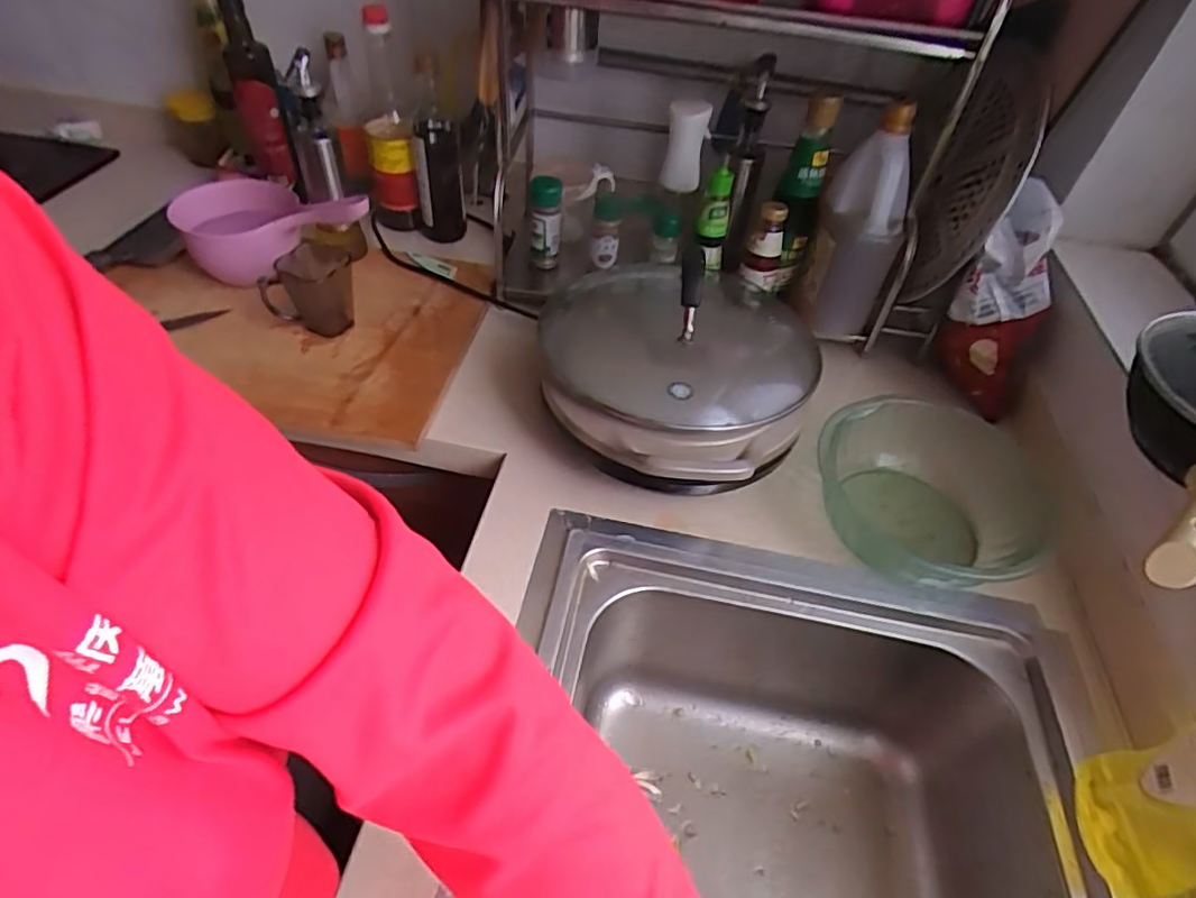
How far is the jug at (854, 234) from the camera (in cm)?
78.4
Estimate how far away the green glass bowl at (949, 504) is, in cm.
65.6
